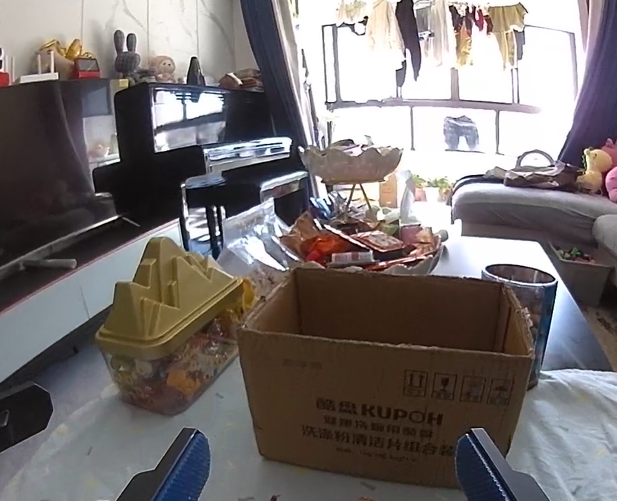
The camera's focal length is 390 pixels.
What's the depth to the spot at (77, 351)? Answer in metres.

1.42 m

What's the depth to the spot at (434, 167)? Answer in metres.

4.02 m

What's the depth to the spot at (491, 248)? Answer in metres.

0.99 m

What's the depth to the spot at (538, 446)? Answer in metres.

0.32 m

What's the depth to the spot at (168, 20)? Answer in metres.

2.15 m

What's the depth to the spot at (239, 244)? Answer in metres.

0.68 m

